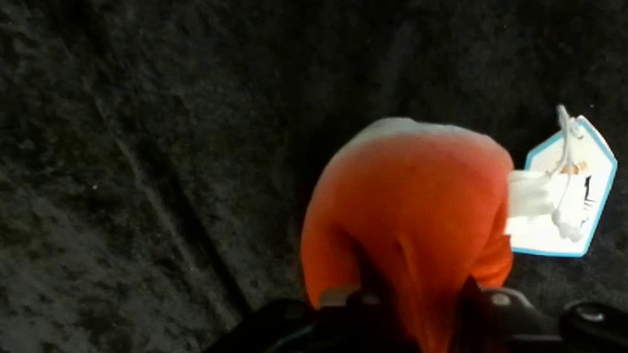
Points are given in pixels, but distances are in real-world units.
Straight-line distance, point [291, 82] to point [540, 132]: 9.3 cm.
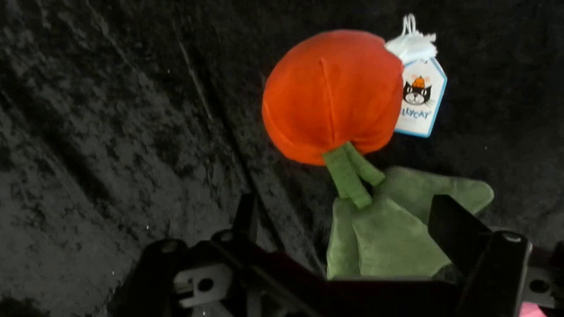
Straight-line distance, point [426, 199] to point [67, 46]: 28.6 cm.
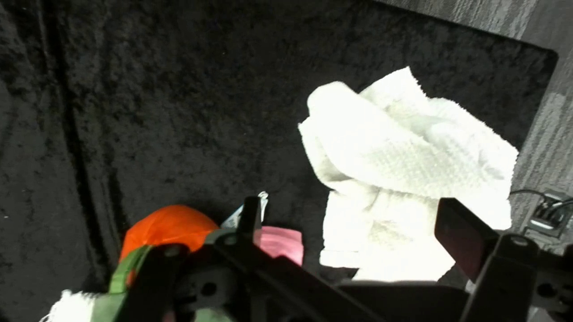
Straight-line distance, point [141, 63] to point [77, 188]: 13.9 cm.
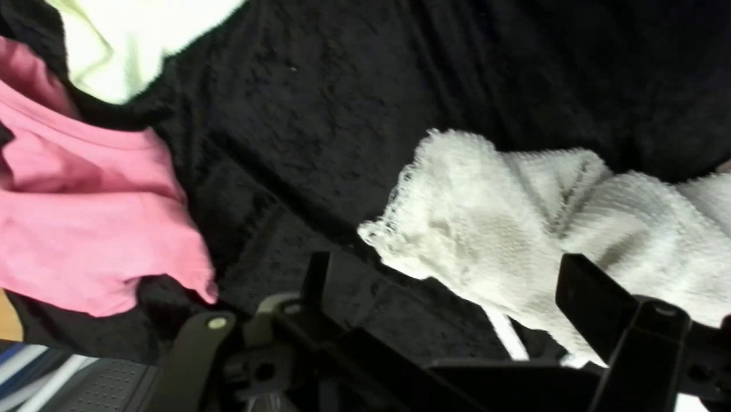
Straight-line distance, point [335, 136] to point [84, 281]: 23.1 cm.
